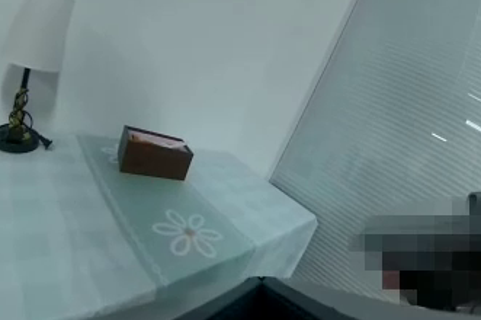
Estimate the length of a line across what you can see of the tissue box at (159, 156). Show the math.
Physical span ≈ 20.1 cm
Edge pixels: (119, 147), (189, 164)
Apparent span = √((189 - 119)² + (164 - 147)²) = 72 px
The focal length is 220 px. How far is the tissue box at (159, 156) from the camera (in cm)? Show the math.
Depth = focal length × physical span / apparent span = 220 × 20.1 / 72 = 61.4 cm
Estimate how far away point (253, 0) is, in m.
0.81
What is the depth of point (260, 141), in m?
1.10
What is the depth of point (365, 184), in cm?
86.0
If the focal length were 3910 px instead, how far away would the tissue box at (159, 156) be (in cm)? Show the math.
Depth = focal length × physical span / apparent span = 3910 × 20.1 / 72 = 1091.5 cm
